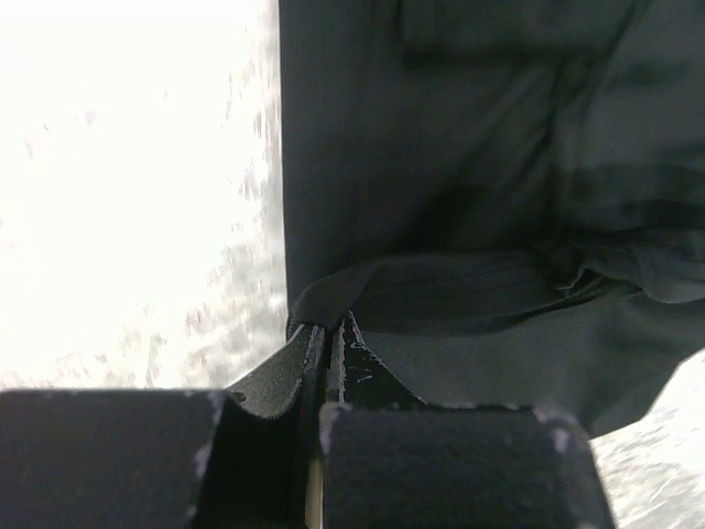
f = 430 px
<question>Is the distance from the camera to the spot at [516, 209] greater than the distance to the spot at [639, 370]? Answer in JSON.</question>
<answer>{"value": false}</answer>
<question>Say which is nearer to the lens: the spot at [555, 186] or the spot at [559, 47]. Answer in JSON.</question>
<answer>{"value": "spot at [559, 47]"}</answer>
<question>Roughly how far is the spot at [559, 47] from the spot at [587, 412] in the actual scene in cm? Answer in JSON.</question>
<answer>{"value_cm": 20.7}</answer>
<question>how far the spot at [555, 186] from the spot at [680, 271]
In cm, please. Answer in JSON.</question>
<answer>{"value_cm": 7.5}</answer>
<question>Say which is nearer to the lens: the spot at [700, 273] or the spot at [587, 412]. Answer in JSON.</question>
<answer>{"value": "spot at [700, 273]"}</answer>
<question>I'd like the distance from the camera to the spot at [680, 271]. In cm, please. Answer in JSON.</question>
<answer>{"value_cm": 19.7}</answer>
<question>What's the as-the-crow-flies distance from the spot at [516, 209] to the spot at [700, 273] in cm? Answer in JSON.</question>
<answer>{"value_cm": 9.5}</answer>
